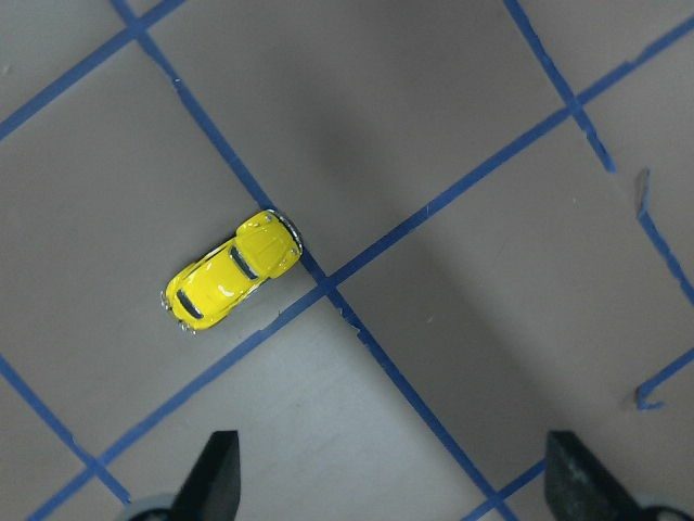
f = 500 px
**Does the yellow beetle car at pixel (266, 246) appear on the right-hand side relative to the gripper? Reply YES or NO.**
NO.

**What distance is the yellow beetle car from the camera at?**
34.9 cm.

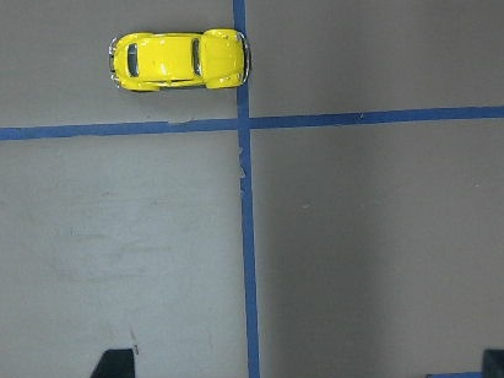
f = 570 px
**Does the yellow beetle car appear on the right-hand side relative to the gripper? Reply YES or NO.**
NO.

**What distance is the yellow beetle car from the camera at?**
44.1 cm.

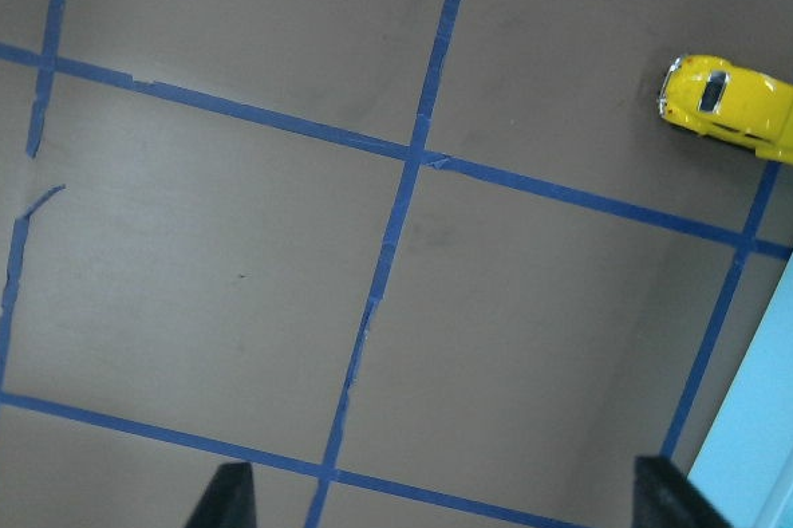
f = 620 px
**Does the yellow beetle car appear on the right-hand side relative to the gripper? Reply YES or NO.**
YES.

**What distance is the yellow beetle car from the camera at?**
37.7 cm.

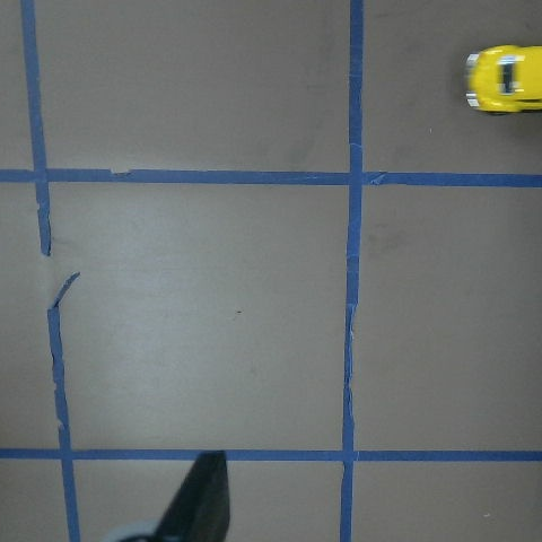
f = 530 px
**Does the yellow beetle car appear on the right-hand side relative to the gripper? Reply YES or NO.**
YES.

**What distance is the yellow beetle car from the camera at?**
37.3 cm.

